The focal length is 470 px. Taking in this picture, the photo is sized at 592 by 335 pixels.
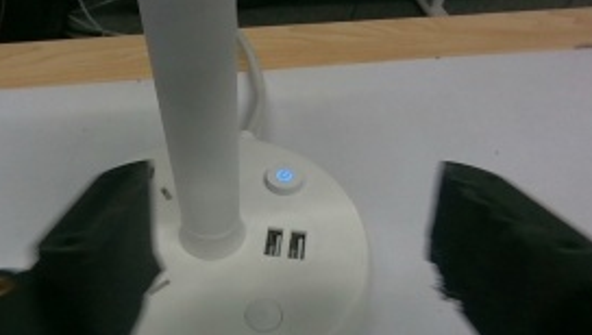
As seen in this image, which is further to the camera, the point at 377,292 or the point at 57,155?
the point at 57,155

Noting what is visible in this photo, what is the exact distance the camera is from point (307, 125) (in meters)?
0.273

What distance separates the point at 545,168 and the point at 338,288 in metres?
0.156

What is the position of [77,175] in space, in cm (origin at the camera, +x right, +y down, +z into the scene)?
(-11.2, 0.4, 23.2)

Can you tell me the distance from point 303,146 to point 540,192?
120 millimetres

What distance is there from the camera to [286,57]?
36.4 centimetres

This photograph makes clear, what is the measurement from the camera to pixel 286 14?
1664 millimetres

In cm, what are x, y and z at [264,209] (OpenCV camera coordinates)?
(-1.3, 1.7, 18.4)

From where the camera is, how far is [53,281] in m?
0.067

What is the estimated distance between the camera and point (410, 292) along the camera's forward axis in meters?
0.197

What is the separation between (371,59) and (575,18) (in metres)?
0.201

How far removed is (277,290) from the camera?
15.9cm

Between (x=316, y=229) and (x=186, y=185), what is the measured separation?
0.187 ft

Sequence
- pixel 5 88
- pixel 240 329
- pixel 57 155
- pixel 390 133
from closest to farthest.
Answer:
pixel 240 329
pixel 57 155
pixel 390 133
pixel 5 88

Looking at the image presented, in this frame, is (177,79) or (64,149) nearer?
(177,79)

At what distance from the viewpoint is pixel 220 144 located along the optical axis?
0.135 m

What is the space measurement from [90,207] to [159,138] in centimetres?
18.1

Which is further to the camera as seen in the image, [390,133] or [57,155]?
[390,133]

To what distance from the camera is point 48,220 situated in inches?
8.23

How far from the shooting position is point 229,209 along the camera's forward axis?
0.512 ft

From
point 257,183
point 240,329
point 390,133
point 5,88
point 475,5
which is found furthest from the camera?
point 475,5

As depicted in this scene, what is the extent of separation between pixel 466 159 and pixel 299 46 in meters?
0.172

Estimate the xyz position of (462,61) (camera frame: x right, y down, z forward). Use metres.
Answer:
(0.111, -0.071, 0.333)
